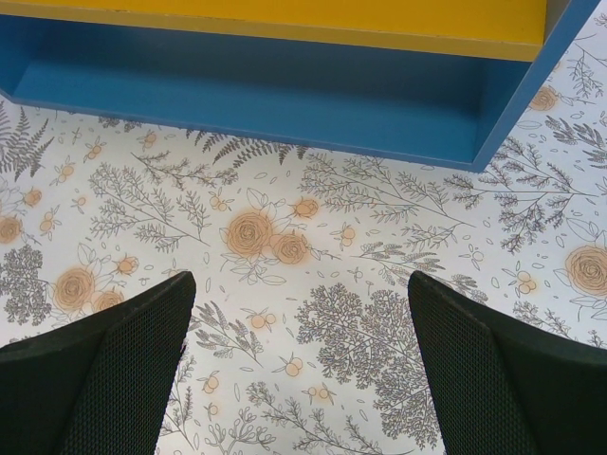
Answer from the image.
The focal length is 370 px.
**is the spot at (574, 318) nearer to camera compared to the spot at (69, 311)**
yes

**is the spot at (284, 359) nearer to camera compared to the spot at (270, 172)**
yes

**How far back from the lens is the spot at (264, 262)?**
32.5 centimeters

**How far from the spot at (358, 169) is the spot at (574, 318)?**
20.5 centimeters

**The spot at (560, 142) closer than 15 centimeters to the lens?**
no

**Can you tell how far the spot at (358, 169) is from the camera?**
33.9 centimeters

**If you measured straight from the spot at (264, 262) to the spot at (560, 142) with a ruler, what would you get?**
27.7 centimeters

